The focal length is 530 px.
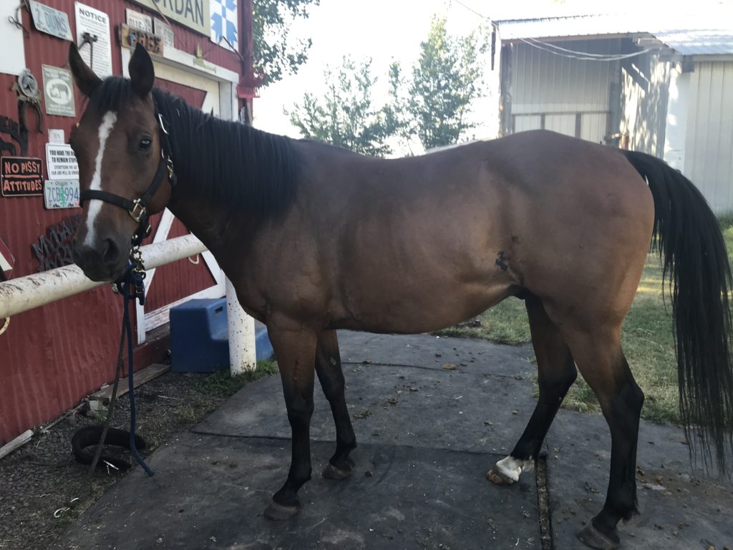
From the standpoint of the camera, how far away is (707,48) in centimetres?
1045

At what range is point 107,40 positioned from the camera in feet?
12.6

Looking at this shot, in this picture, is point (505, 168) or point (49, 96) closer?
point (505, 168)

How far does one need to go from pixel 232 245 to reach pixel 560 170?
151cm

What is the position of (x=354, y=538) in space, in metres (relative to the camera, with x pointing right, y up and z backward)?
(-0.05, -1.13, -2.28)

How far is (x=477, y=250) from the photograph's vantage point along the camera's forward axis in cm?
229

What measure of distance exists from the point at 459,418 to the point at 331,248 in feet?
5.45

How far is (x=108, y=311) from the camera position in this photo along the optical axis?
3.88 meters

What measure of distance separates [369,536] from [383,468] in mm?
575

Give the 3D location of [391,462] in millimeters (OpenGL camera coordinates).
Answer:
(135, -1029, -2902)

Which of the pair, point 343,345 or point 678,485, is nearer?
point 678,485

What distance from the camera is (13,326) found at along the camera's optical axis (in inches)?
120

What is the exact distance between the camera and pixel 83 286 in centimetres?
273

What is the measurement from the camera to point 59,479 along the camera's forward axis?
9.12 feet

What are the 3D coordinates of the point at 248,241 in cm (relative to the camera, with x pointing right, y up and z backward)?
(-55, 15, -246)

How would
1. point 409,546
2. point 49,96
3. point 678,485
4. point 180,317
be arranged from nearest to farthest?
point 409,546
point 678,485
point 49,96
point 180,317

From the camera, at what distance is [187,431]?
333cm

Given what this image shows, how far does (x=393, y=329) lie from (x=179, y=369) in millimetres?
2529

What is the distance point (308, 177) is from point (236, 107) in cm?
387

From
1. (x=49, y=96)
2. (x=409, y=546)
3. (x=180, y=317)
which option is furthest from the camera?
(x=180, y=317)

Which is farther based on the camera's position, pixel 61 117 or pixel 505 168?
pixel 61 117

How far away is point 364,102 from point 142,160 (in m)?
25.1

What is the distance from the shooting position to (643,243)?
225cm
